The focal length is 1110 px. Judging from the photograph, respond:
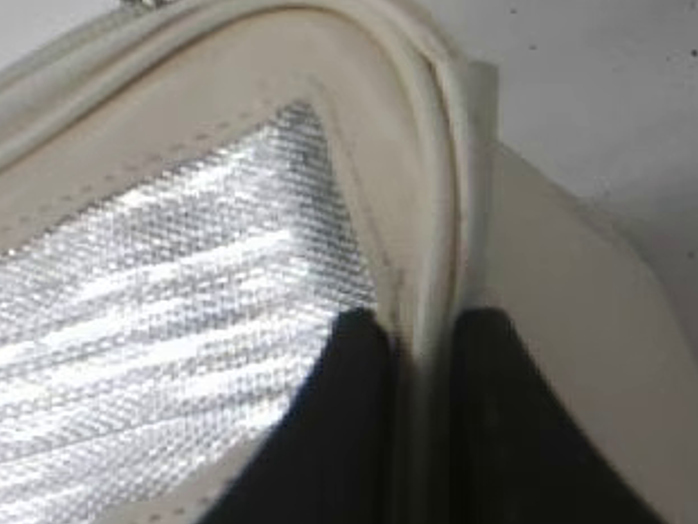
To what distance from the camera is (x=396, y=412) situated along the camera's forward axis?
0.350 ft

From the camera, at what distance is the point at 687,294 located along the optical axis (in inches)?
9.50

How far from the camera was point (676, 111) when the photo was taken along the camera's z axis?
9.85 inches

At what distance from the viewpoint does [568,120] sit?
26.3 cm

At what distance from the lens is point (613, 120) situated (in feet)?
0.845

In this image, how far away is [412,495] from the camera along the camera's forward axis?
10.3cm

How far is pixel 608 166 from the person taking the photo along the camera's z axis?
256mm

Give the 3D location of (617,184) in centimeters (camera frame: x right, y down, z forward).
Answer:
(6.3, -1.8, 25.4)

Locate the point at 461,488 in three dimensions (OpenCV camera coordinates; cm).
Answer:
(1.0, 1.9, 9.6)

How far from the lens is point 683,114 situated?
0.818ft

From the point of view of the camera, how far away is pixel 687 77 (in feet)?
0.822
